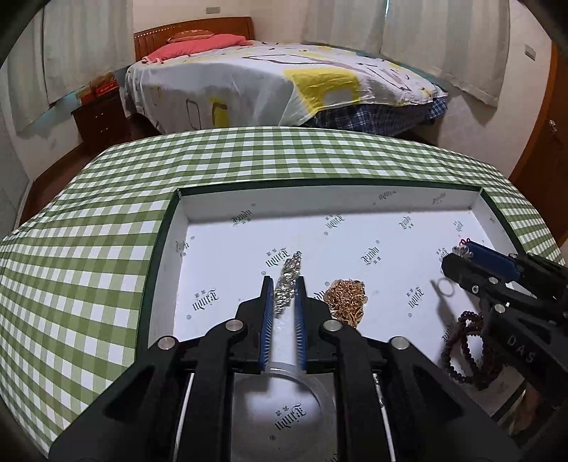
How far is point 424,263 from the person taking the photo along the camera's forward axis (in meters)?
0.157

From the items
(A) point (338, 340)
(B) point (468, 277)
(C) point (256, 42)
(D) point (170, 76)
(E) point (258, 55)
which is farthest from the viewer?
(C) point (256, 42)

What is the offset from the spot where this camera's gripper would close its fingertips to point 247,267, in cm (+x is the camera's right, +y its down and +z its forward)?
(-2.6, -0.8, 2.2)

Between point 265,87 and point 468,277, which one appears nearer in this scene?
point 468,277

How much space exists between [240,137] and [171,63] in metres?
0.846

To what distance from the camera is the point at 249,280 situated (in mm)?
146

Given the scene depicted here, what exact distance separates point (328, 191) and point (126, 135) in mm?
2086

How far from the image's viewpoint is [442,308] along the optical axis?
0.130 metres

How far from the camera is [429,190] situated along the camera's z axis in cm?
18.2

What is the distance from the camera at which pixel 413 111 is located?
757 mm

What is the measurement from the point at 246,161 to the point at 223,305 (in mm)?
193

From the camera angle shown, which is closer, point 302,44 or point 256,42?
point 302,44

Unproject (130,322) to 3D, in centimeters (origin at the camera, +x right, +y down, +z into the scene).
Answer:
(-11.0, 6.6, 11.7)

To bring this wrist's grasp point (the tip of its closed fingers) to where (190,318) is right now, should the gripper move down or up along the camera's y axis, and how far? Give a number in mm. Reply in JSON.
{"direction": "down", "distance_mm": 23}

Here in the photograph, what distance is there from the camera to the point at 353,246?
16.6 cm

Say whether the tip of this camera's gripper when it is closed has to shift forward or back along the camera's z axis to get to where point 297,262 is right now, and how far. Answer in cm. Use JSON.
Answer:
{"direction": "forward", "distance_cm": 2.5}

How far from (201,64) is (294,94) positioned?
37.0 centimetres

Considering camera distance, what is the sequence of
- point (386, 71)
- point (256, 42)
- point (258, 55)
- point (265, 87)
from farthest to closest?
point (256, 42), point (386, 71), point (258, 55), point (265, 87)

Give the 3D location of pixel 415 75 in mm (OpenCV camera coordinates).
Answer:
(835, -983, 947)

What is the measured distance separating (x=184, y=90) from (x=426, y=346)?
0.819 m

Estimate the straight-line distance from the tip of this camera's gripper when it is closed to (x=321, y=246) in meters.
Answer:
0.050

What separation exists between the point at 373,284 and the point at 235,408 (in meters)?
0.123

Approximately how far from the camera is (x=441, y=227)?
18.3 cm

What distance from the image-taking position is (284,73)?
31.9 cm

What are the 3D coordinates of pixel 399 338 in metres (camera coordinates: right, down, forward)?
(0.043, 0.041, 0.067)

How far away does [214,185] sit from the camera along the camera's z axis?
6.26 inches
